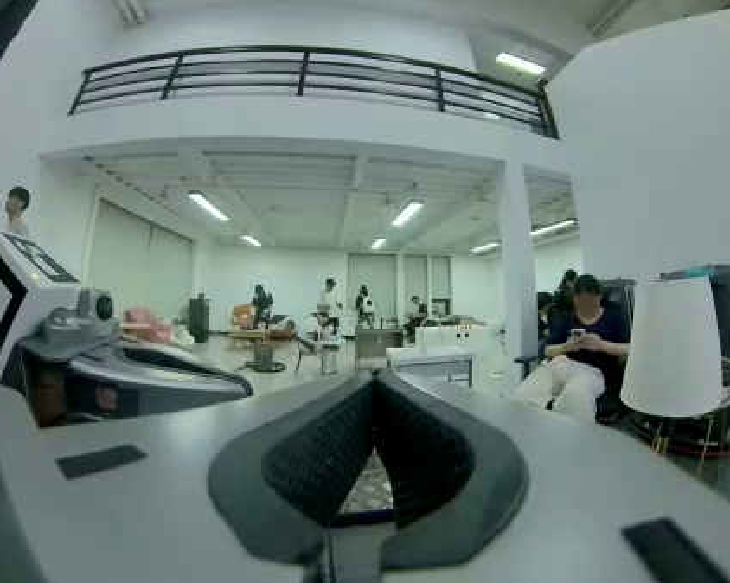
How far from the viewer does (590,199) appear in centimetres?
212.3

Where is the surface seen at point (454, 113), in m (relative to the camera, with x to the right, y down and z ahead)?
(1.003, -1.962, 2.405)

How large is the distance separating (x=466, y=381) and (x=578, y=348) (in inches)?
45.53

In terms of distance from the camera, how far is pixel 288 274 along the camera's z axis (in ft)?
19.488

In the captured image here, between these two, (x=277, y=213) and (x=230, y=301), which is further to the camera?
(x=230, y=301)

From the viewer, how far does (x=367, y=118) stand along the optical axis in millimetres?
2011

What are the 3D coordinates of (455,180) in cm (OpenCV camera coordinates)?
(125.4, -149.3, 325.2)

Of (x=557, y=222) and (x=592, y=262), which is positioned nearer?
(x=592, y=262)

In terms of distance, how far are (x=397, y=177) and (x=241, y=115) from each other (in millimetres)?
2043

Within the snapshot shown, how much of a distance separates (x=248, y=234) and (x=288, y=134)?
3.989 meters

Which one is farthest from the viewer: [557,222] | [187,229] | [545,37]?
[187,229]

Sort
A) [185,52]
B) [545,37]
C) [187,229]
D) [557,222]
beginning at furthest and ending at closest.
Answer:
[187,229] → [557,222] → [545,37] → [185,52]

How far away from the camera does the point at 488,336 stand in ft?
16.667

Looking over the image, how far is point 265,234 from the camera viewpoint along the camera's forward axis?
17.900 ft

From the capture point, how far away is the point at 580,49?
99.01 inches

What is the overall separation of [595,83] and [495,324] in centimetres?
511.7

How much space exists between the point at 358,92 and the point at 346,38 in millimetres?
985

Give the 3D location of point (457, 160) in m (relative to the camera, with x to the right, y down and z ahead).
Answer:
(0.946, -1.312, 2.342)

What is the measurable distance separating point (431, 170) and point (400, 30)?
1.999 meters

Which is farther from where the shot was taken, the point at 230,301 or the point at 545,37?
the point at 230,301

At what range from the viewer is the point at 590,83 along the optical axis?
67.91 inches

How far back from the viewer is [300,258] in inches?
234.05

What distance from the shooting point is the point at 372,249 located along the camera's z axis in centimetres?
558.2
